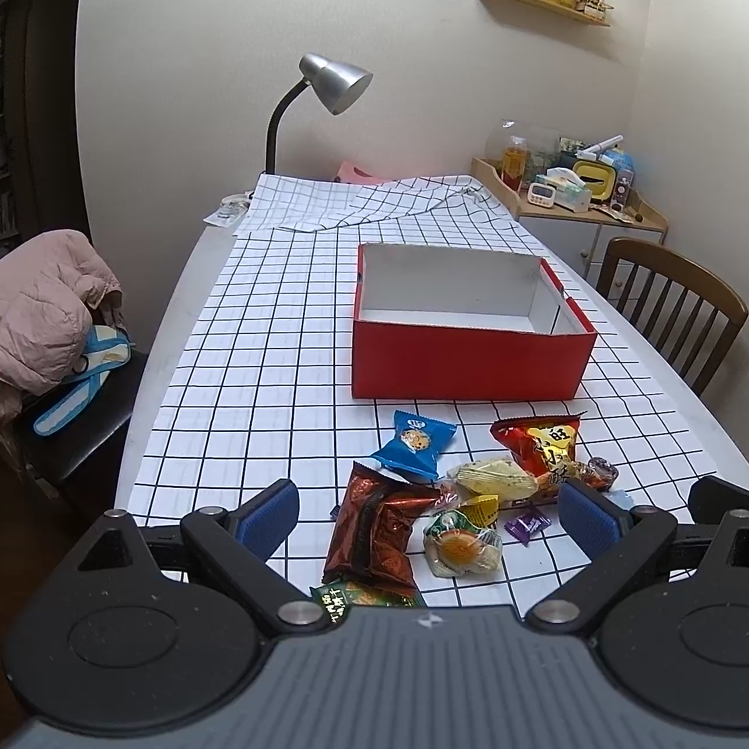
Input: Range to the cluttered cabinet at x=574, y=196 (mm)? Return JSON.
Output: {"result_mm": 1155}
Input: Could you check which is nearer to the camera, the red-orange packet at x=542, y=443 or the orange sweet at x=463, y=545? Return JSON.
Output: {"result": "orange sweet"}
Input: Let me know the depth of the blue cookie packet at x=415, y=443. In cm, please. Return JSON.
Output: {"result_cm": 42.1}
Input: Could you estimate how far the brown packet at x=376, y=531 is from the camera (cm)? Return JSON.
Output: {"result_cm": 32.2}
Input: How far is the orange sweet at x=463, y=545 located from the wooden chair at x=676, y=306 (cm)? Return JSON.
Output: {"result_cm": 106.7}
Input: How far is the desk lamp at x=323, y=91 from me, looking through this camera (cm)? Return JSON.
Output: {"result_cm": 83.6}
